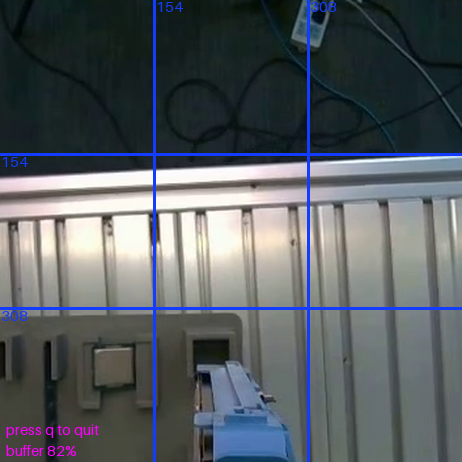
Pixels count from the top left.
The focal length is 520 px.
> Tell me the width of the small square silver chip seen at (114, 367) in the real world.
3.3 centimetres
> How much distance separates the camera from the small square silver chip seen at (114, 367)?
42.2 centimetres
